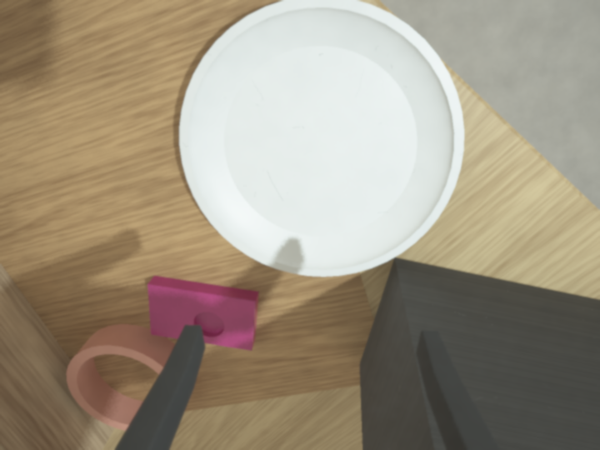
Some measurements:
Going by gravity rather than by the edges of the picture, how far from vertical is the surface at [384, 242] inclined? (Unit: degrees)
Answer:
51 deg.
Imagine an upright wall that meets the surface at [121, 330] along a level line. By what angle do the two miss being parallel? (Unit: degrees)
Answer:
0 deg.
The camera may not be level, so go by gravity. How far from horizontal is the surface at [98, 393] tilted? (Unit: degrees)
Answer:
90 deg.
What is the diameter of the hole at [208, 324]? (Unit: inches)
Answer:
0.9 inches.
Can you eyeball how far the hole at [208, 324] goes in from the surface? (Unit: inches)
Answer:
0.2 inches.
